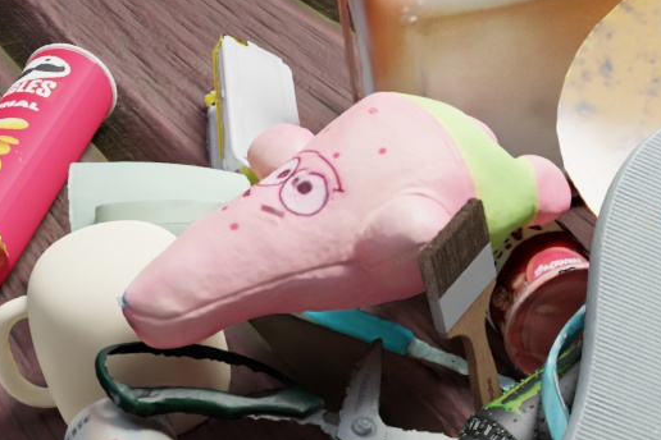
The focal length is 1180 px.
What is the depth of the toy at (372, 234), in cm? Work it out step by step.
Edge pixels: (123, 314), (560, 169)
True span ≈ 23.3 cm
Span in pixels = √((560 − 123)² + (314 − 169)²) = 460 px
Distance from the camera = focal length × true span ÷ span in pixels = 1180 × 23.3 ÷ 460 = 59.8 cm
